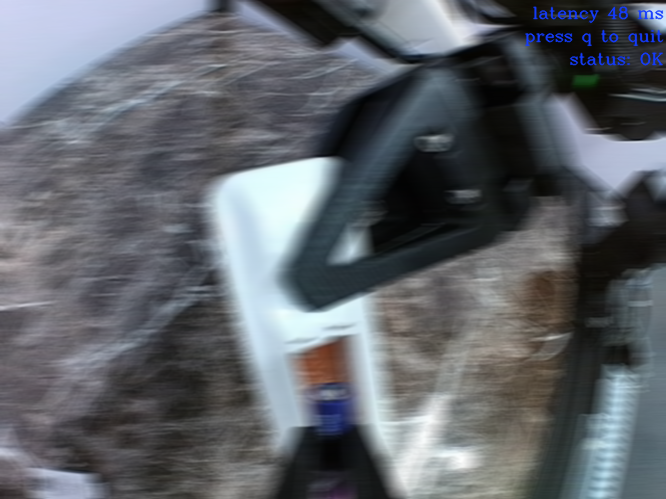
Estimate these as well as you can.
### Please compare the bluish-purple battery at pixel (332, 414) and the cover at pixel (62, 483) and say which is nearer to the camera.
The bluish-purple battery.

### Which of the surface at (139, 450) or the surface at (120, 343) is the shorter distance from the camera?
The surface at (139, 450).

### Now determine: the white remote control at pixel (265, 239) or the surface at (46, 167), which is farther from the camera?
The surface at (46, 167).

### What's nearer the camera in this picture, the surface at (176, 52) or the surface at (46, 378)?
The surface at (46, 378).

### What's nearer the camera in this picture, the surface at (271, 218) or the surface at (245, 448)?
The surface at (271, 218).

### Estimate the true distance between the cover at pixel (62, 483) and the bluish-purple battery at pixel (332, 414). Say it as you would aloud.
Twenty-three centimetres.

